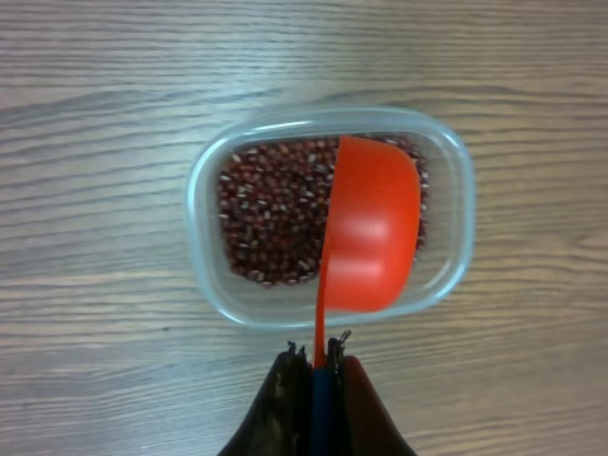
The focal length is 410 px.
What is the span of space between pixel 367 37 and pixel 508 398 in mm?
321

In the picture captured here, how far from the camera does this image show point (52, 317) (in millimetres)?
291

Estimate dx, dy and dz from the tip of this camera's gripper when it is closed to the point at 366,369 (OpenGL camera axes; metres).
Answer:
(0.045, -0.079, -0.233)

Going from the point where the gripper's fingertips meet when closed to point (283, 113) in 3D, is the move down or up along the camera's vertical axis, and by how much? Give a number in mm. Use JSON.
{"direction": "up", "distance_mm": 111}

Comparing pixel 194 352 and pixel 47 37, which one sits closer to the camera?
pixel 47 37

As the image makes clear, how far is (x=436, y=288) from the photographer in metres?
0.241

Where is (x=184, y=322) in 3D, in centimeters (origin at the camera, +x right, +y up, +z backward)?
(-8.5, -6.8, -30.2)

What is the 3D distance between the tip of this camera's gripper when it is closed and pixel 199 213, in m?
0.140

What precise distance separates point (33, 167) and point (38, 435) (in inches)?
7.61

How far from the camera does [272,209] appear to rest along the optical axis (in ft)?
0.857

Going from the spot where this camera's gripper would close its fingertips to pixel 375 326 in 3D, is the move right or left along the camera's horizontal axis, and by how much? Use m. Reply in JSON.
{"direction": "right", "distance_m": 0.050}

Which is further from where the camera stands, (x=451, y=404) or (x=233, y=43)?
(x=451, y=404)

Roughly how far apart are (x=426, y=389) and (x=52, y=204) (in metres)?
0.311

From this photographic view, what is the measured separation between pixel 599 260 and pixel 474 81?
19.1cm

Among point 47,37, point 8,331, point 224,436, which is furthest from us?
point 224,436

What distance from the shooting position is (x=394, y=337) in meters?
0.324

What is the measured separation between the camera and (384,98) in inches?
11.10

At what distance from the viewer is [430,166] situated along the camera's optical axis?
0.249 metres

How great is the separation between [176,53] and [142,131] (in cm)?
5.3

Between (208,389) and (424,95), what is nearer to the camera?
(424,95)

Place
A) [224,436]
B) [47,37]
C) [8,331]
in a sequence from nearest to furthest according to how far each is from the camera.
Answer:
1. [47,37]
2. [8,331]
3. [224,436]

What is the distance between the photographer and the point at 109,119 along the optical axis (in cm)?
26.7

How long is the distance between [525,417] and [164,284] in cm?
33.2

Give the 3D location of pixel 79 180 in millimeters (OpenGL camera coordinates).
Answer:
(-144, 31, -273)

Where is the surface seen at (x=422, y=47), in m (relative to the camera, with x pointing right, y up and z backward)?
(0.082, 0.124, -0.277)

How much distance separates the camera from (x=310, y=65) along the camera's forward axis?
0.272 m

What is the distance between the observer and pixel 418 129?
22.1 centimetres
